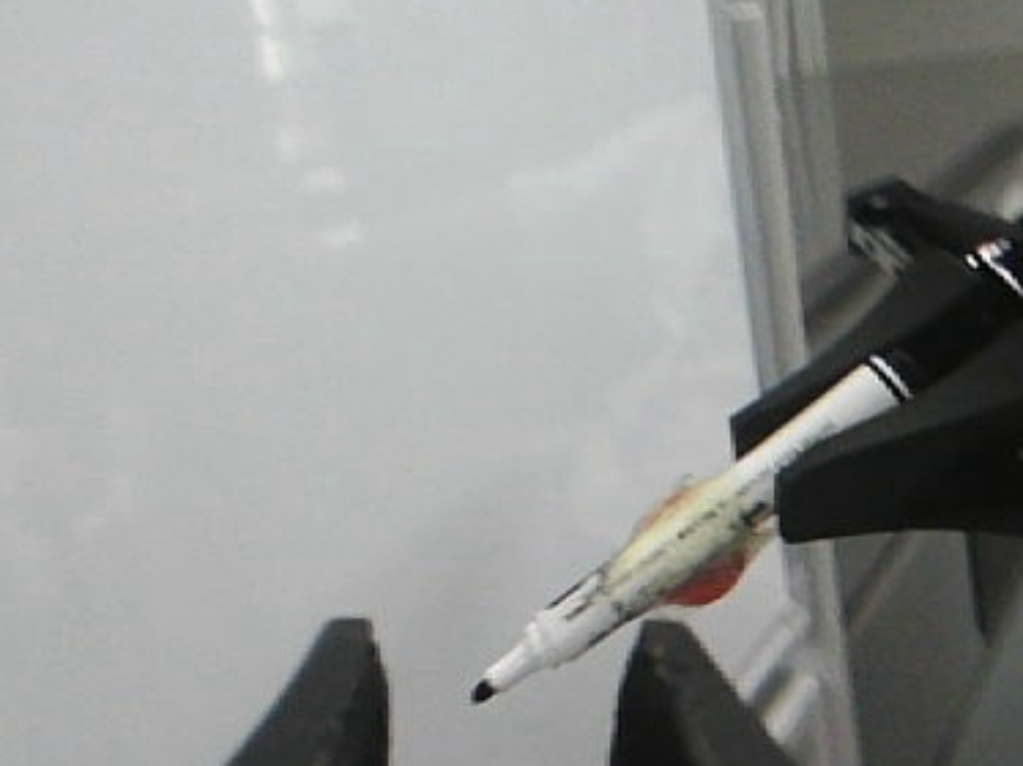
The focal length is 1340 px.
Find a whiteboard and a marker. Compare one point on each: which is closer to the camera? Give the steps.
Whiteboard: pixel (181, 247), depth ≈ 36.5 cm
Marker: pixel (709, 523), depth ≈ 31.8 cm
Depths: 31.8 < 36.5
Closer to the camera: marker
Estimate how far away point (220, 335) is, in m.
0.38
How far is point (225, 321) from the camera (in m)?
0.38
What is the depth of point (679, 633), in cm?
10.8
